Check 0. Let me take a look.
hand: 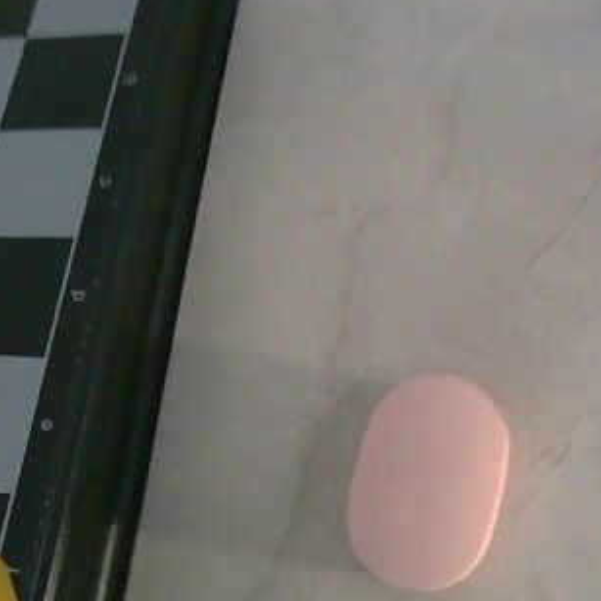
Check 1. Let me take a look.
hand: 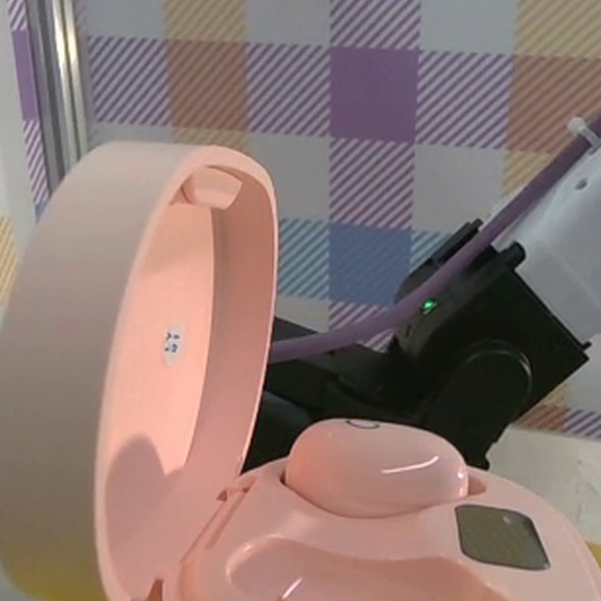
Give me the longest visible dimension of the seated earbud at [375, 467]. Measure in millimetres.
Lengthwise, the seated earbud at [375, 467] comes in at around 20 mm.

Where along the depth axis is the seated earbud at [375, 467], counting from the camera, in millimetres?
From the lens, the seated earbud at [375, 467] is about 80 mm away.

